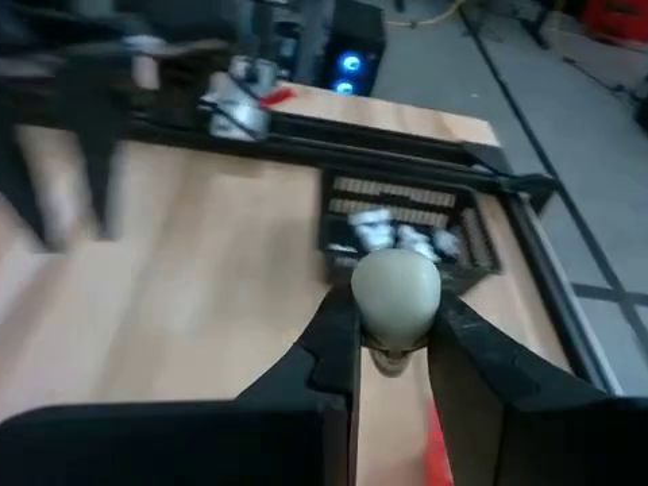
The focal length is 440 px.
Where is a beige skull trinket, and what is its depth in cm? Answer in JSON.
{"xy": [396, 293], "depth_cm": 9.6}
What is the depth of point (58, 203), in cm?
37.1
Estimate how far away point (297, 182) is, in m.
0.464
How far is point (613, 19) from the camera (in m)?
4.108
